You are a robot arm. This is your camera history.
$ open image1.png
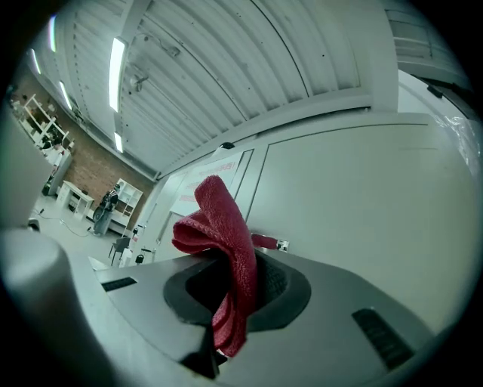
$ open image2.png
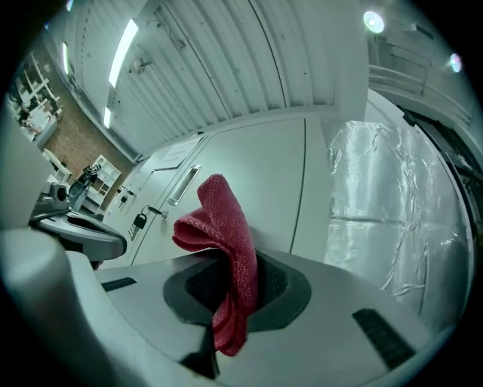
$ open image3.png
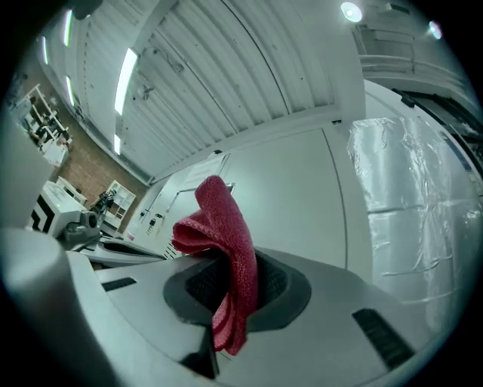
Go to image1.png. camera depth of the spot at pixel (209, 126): 5 ft
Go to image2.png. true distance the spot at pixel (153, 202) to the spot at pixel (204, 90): 5 ft
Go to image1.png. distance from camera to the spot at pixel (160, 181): 12 ft
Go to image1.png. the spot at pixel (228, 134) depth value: 5 ft
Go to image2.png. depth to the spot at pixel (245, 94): 3 ft
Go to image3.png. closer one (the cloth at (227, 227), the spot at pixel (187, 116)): The cloth at (227, 227)
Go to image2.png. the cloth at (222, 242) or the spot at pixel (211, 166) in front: The cloth at (222, 242)
